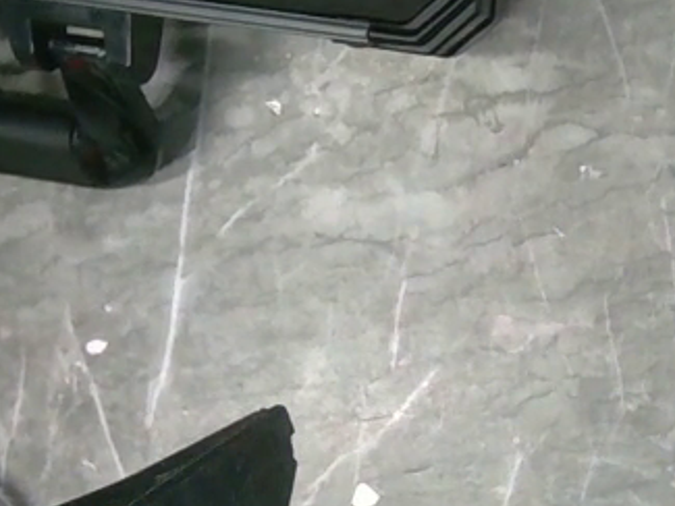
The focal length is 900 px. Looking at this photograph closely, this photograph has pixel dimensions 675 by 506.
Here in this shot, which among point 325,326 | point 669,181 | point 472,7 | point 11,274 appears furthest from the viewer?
point 11,274

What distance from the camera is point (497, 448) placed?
296 millimetres

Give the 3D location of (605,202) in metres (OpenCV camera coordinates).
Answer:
(0.081, -0.016, 0.267)

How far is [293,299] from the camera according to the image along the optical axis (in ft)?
1.014

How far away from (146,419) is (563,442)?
0.148 meters

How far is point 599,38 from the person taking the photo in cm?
25.8

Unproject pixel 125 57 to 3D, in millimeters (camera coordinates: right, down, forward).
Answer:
(-53, -50, 257)

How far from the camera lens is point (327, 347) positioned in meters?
0.309

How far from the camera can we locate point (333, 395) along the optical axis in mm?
312

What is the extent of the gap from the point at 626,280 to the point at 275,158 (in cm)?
11.7

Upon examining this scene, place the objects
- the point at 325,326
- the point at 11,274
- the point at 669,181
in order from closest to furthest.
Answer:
the point at 669,181, the point at 325,326, the point at 11,274

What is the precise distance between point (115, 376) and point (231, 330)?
1.92 inches

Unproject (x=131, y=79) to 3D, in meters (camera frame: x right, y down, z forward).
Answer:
(-0.052, -0.045, 0.262)

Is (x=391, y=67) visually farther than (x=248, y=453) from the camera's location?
Yes

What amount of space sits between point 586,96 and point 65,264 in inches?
7.29

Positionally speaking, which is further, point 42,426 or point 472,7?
point 42,426

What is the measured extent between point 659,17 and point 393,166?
9.2cm

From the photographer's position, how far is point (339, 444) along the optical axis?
1.034 feet

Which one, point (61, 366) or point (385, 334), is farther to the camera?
point (61, 366)

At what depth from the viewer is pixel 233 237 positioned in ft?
1.023

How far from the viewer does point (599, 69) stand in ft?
0.853

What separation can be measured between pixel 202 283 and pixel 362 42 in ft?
0.395

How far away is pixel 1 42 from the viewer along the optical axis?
31.1 cm
